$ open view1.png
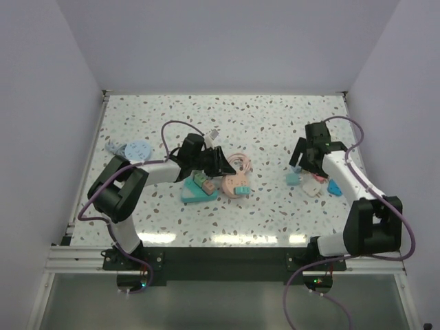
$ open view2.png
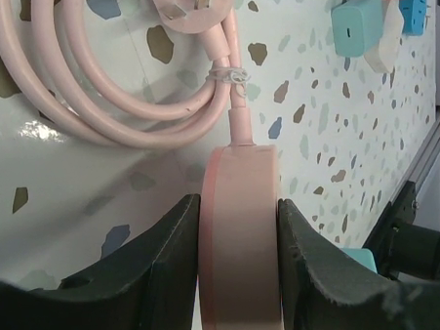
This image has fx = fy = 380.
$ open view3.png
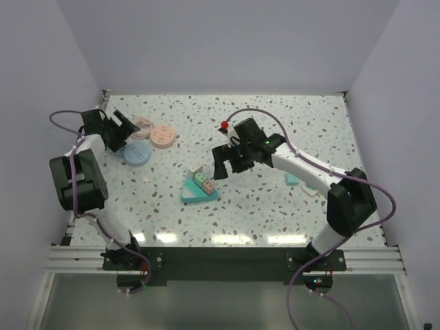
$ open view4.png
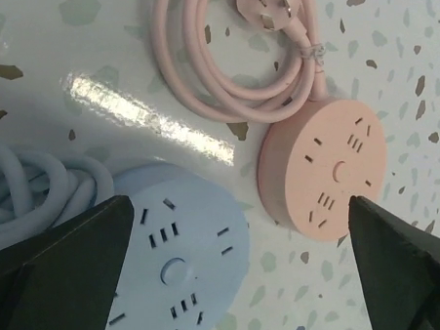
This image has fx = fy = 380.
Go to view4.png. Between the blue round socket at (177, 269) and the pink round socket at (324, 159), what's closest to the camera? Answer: The blue round socket
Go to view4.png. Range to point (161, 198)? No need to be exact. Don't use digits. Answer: Nineteen centimetres
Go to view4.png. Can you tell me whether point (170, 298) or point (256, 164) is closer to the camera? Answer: Point (170, 298)
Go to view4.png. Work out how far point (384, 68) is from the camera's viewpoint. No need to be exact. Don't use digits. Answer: Thirty centimetres
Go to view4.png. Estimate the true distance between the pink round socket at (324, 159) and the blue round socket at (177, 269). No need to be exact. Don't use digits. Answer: Eleven centimetres
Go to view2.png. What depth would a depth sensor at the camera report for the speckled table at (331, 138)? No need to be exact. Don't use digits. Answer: Thirty-three centimetres
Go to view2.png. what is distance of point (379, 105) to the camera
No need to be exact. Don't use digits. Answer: Forty-one centimetres
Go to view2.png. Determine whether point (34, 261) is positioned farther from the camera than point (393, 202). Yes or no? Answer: No
